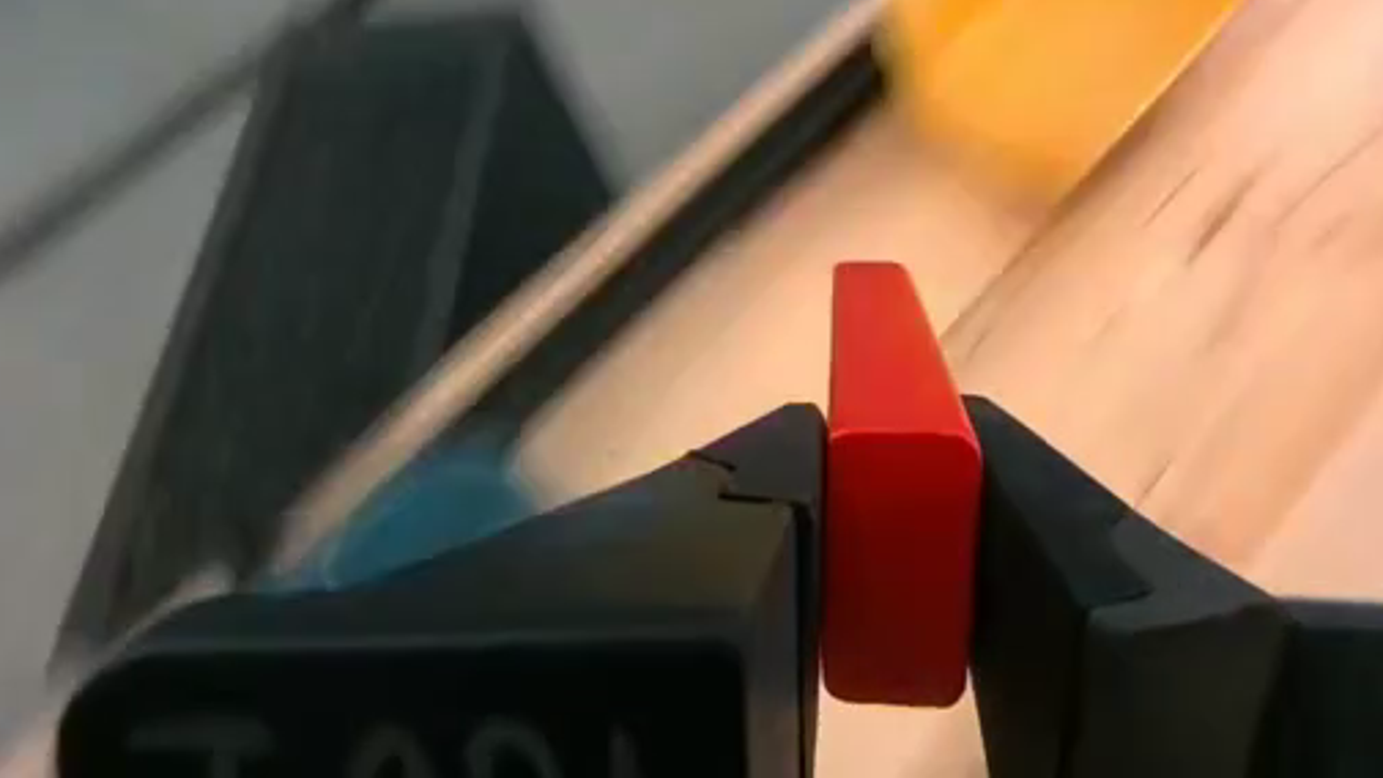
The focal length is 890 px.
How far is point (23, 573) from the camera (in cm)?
128.6
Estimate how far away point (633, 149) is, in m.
1.470
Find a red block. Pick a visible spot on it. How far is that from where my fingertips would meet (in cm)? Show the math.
Where the fingertips would meet: at (874, 449), depth ~ 11.0 cm
Red block: at (894, 480), depth ~ 8.1 cm
Ahead = object depth - fingertip depth = 8.1 - 11.0 = -2.9 cm
Right of the fingertips ~ -0.1 cm
Down from the fingertips ~ -0.2 cm
Total distance = sqrt(ahead**2 + right**2 + down**2) = sqrt((-2.9)**2 + (-0.1)**2 + (-0.2)**2) = 2.9 cm
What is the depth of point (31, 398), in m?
1.406
